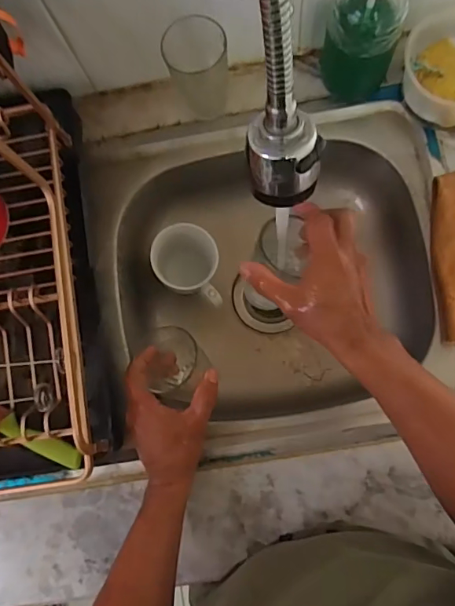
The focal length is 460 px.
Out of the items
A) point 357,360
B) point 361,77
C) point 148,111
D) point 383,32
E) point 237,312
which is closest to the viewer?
point 357,360

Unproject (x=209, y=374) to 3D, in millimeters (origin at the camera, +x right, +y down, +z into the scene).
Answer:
(-17, 72, 459)

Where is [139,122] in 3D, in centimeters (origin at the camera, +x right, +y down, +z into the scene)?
(-10.5, -21.8, 57.8)

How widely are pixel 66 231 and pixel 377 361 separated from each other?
1.109ft

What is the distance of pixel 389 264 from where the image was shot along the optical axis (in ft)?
1.945

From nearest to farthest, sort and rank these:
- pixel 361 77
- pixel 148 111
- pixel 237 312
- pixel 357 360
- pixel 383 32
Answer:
pixel 357 360
pixel 383 32
pixel 361 77
pixel 148 111
pixel 237 312

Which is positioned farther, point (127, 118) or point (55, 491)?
point (127, 118)

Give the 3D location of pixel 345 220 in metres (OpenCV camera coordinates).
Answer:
(0.105, -0.073, 0.411)

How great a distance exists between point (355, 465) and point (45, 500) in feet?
1.115

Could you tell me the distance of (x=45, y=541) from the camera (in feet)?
1.619

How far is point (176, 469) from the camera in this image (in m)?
0.439

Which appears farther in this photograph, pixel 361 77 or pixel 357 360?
pixel 361 77

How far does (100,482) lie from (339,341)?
0.307 metres

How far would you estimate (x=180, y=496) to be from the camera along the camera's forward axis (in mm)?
434

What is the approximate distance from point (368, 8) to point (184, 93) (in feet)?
0.713

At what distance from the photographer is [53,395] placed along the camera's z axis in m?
0.445

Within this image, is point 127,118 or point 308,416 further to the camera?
point 127,118

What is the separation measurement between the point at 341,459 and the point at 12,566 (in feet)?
1.224

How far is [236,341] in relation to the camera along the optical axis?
25.07 inches

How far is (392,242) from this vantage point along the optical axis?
59.7 centimetres

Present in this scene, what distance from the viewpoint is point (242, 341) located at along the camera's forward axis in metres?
0.637

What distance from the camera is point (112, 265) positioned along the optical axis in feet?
1.835

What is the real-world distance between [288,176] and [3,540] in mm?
486
